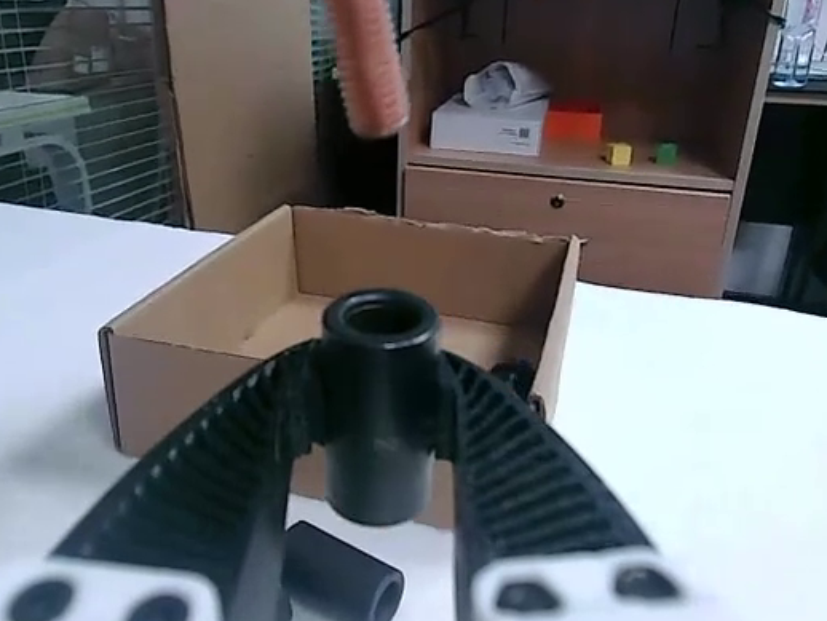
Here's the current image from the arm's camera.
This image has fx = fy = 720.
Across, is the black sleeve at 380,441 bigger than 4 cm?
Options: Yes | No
No
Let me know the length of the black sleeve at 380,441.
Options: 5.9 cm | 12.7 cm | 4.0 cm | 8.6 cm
4.0 cm
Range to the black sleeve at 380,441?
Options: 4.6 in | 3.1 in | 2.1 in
4.6 in
